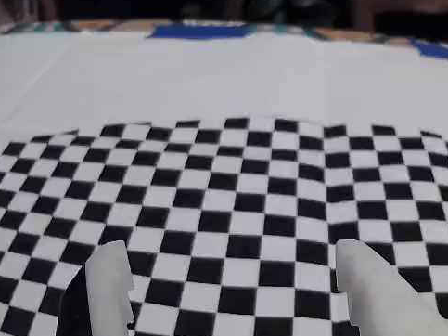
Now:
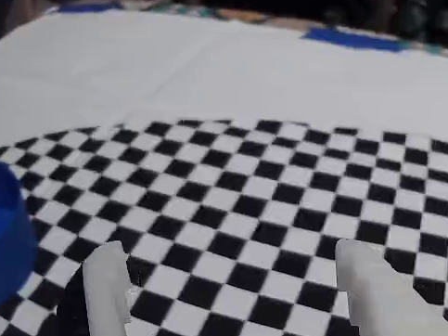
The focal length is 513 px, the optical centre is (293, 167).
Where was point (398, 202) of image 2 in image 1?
[240, 188]
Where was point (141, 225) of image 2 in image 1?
[3, 244]
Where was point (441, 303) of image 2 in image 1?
[292, 285]
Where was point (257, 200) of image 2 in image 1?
[102, 206]
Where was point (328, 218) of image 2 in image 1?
[171, 213]
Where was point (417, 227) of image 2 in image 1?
[261, 210]
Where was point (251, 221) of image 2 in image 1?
[98, 226]
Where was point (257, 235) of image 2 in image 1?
[105, 239]
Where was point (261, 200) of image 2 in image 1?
[106, 205]
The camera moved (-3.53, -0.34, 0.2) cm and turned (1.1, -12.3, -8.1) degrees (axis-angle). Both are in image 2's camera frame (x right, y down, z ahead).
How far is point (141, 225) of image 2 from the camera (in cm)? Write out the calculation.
Same point in image 1: (3, 244)
Lens distortion: too large to triangulate
Estimated depth ≈ 30.4 cm
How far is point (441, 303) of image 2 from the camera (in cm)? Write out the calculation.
Same point in image 1: (292, 285)
Lens distortion: too large to triangulate
Estimated depth ≈ 26.6 cm
